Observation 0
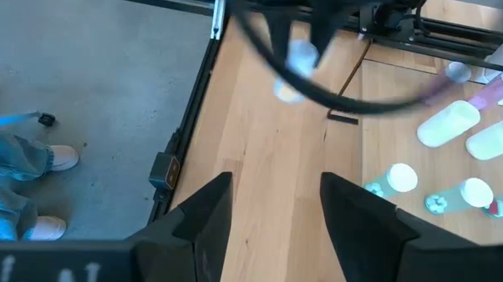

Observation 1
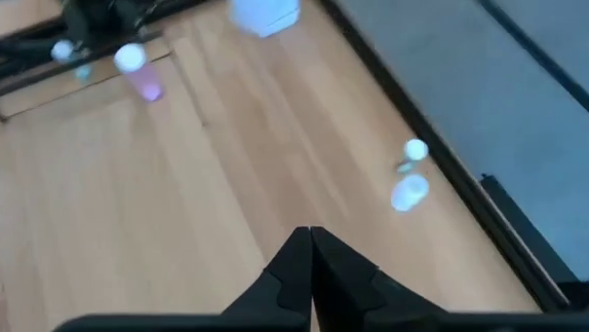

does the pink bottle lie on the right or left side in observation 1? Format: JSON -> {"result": "left"}
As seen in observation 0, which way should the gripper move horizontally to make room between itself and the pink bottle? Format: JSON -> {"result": "left"}
